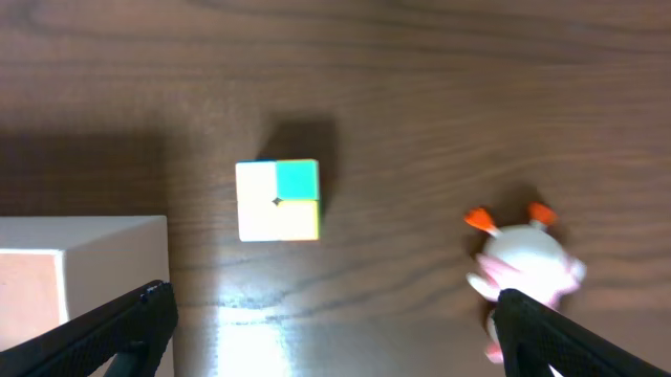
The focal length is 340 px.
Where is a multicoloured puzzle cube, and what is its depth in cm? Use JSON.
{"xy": [278, 183], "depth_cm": 21.2}
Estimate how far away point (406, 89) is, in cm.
25.6
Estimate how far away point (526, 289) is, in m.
0.222
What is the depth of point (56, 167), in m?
0.261
